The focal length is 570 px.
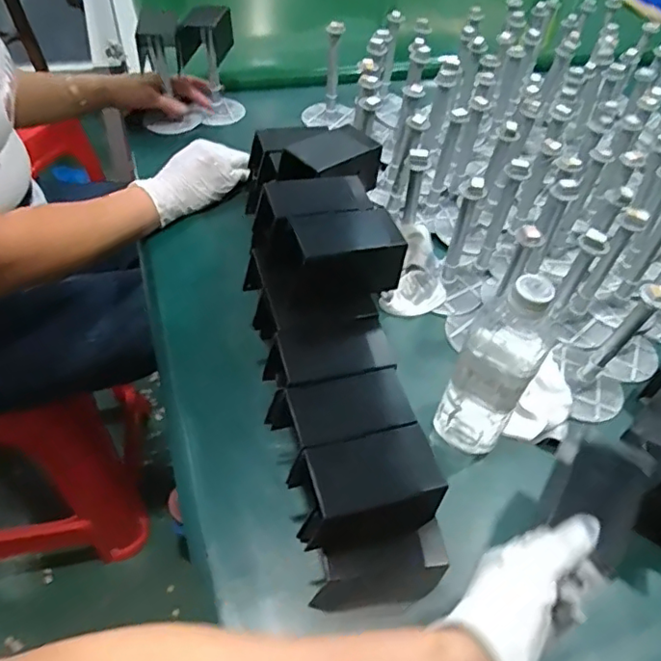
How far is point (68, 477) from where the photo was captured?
3.217 feet

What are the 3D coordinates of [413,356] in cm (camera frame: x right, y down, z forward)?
(10.1, 3.2, 69.1)

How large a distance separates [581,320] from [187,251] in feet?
1.627

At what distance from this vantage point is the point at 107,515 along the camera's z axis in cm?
108.0

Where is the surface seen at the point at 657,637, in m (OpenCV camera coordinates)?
(0.268, 0.251, 0.467)

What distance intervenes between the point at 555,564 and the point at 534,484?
0.522 ft

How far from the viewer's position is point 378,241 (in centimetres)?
50.0

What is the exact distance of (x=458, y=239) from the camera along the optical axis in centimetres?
64.9

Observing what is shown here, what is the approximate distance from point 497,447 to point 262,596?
262mm

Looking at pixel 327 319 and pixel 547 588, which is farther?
pixel 327 319

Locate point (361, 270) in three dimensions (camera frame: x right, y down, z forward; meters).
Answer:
(0.028, -0.054, 0.511)

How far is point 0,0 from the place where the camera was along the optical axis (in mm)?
1733

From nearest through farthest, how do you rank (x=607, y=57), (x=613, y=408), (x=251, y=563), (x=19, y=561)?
(x=251, y=563) → (x=613, y=408) → (x=607, y=57) → (x=19, y=561)

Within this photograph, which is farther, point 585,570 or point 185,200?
point 185,200

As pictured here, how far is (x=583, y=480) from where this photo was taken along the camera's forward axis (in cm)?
43.7

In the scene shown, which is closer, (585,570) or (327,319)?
(585,570)

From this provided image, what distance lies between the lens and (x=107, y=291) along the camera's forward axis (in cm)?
76.2

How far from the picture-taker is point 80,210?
65.9cm

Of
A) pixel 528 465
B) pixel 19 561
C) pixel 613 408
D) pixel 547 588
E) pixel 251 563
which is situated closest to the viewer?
pixel 547 588

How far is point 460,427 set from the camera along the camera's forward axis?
0.555 meters

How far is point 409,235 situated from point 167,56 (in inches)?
19.58

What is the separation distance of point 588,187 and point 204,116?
1.979 feet

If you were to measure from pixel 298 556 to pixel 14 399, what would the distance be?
517mm
